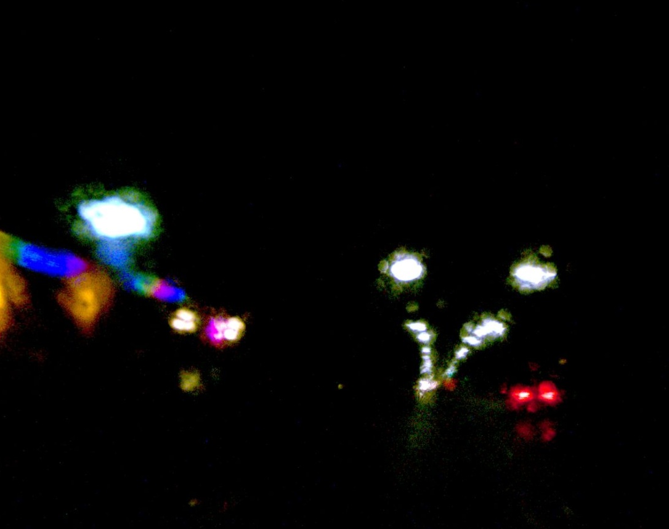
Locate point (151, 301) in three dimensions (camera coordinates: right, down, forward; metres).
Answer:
(-6.13, 1.41, 21.48)

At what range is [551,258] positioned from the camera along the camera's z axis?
106 ft

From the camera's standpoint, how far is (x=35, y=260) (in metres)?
16.7

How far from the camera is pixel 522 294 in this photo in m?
62.4

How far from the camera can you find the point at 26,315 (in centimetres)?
1632

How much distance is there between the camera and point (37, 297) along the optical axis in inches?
669

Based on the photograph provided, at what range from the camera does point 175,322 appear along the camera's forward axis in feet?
63.2

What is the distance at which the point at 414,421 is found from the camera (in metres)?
23.1

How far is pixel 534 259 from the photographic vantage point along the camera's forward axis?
107ft

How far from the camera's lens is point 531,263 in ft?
107
